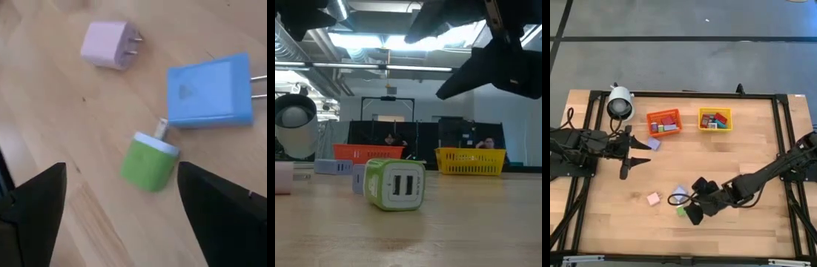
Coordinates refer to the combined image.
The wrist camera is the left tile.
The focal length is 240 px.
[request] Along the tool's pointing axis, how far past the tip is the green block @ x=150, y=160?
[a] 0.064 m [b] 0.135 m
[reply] [a] 0.064 m
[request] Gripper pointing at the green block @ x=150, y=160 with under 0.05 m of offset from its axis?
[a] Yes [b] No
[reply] [a] Yes
